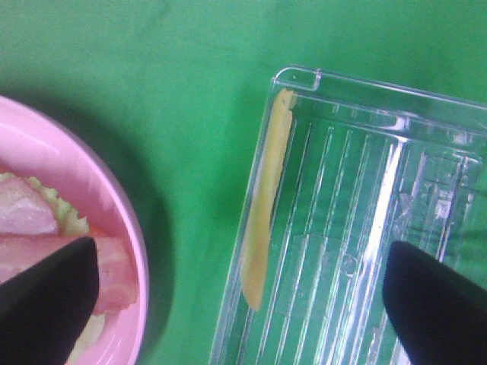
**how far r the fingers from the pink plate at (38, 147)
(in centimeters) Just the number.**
15.5

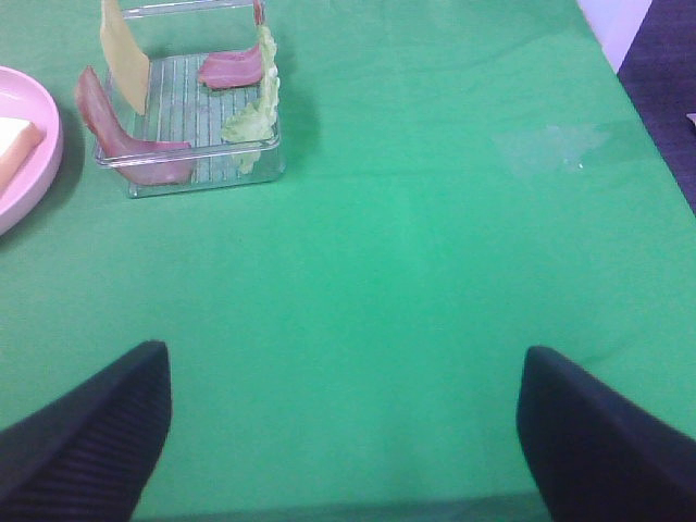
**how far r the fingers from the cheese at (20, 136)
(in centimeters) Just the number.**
41.2

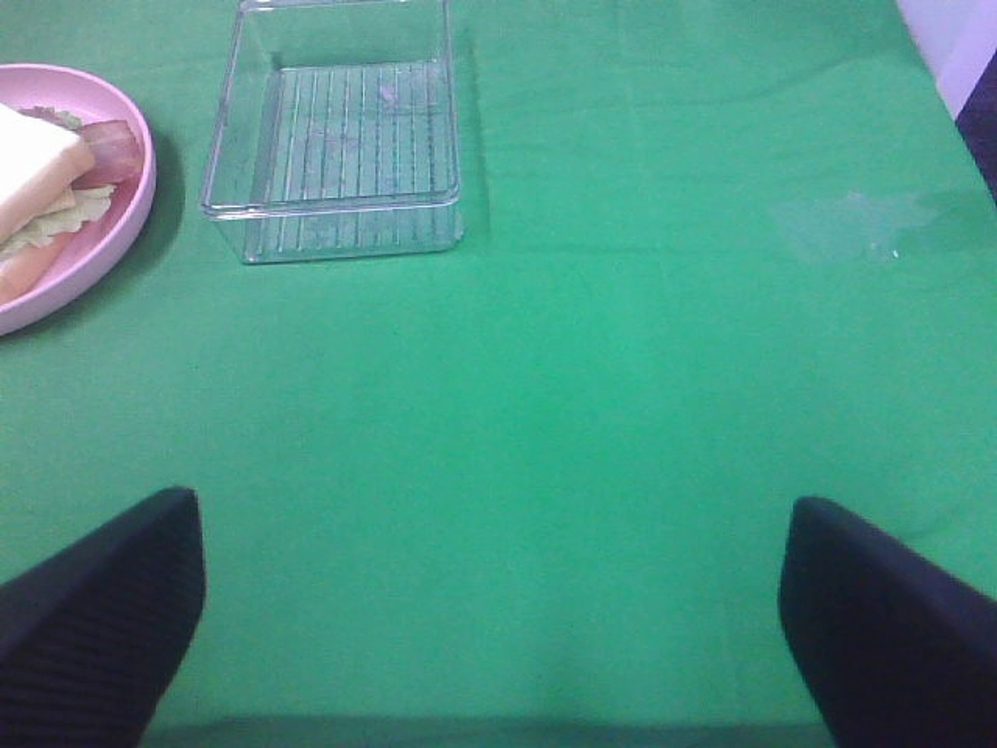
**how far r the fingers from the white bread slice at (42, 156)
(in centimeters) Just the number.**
42.2

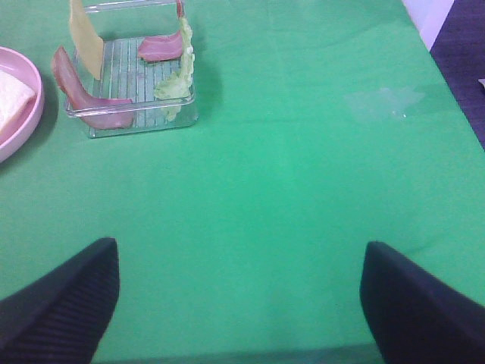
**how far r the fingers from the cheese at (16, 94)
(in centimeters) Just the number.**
41.3

